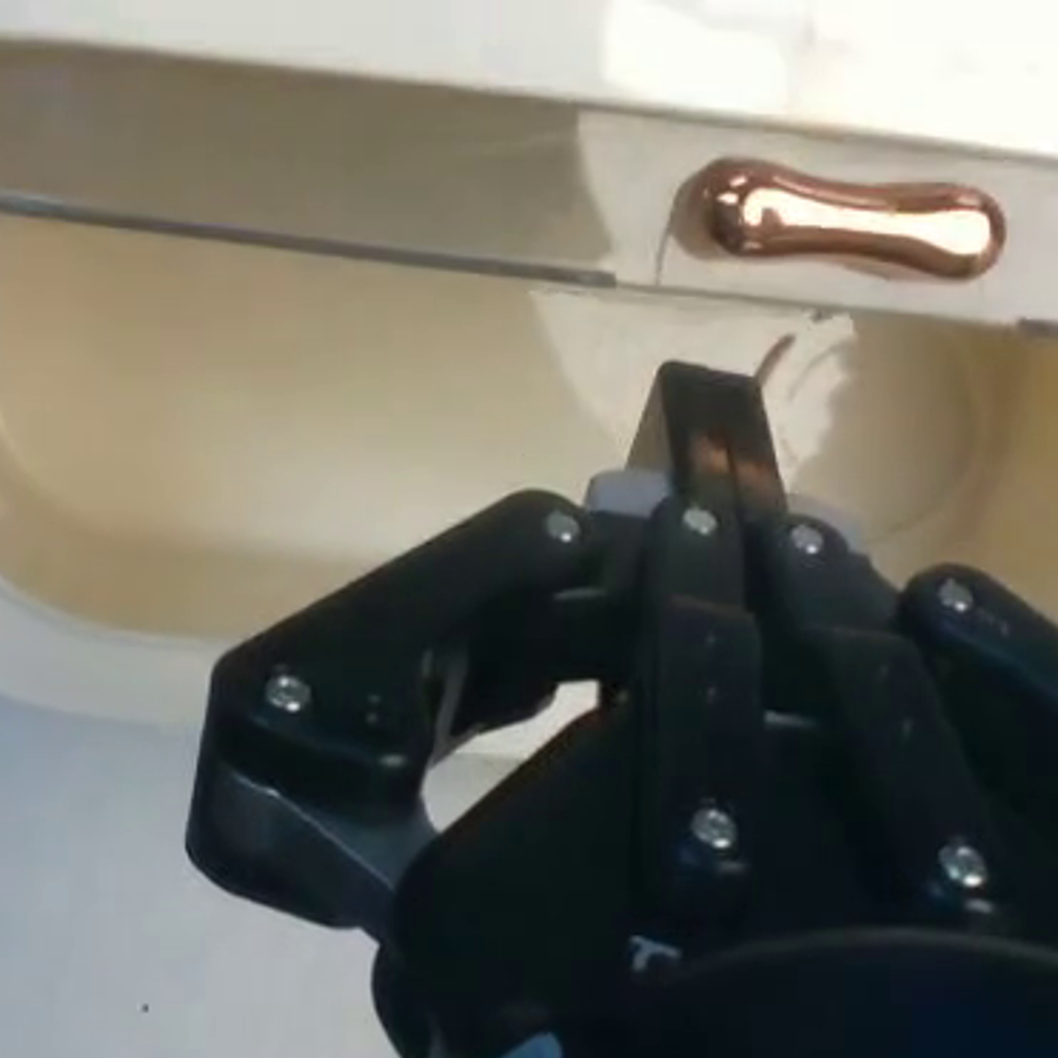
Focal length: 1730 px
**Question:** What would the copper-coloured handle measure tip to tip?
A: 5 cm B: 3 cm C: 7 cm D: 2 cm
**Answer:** A

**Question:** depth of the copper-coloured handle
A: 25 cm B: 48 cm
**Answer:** A

